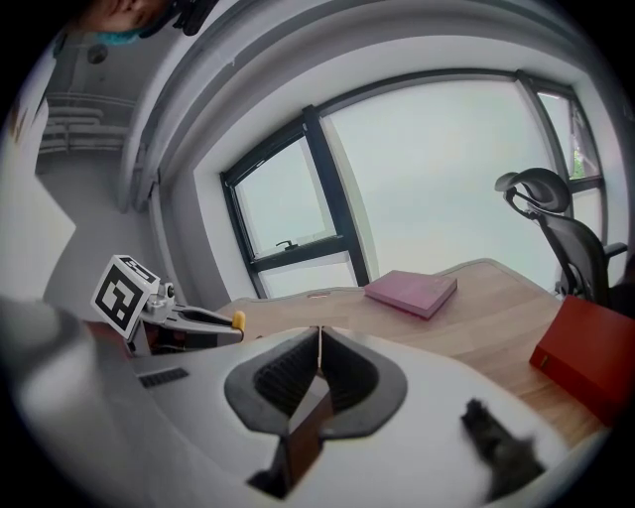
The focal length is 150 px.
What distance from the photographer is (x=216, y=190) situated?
1076mm

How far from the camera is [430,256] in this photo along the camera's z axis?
0.790m

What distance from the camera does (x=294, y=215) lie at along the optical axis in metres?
1.056

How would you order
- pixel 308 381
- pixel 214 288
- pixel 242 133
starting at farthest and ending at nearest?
pixel 214 288 > pixel 242 133 > pixel 308 381

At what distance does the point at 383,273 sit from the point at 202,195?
4.786 feet

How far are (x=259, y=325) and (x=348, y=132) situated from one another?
3.753 feet

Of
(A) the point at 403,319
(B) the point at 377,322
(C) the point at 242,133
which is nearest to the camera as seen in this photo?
(A) the point at 403,319

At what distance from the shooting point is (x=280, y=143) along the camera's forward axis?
886mm

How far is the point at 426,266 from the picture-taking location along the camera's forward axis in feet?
2.664

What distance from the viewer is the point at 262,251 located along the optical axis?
1.251m

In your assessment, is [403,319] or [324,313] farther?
[324,313]

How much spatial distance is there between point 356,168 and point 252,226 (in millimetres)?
951

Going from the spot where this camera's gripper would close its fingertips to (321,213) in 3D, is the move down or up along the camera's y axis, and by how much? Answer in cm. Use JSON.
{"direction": "up", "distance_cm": 31.7}

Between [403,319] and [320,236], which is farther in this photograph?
[320,236]

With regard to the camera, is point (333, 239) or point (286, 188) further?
point (286, 188)

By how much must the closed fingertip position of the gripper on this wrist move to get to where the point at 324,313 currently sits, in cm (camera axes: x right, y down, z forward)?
(2.2, 14.2, 36.2)

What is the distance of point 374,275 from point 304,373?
922 mm

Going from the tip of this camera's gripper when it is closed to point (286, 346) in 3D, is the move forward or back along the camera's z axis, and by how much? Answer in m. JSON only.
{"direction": "back", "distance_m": 0.032}

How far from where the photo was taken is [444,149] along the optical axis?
0.606m

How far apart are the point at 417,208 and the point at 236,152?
52.71 inches

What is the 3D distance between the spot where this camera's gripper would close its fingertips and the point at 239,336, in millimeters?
136

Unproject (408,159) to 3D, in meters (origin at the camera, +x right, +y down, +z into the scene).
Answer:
(0.505, -0.542, 0.705)

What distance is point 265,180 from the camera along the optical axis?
1.058 meters

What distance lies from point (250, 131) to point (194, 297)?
5.367ft

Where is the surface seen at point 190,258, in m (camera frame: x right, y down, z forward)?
(-1.269, 0.049, 1.186)

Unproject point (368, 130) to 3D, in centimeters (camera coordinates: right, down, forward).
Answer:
(29.3, -75.0, 73.8)

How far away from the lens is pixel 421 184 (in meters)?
0.715
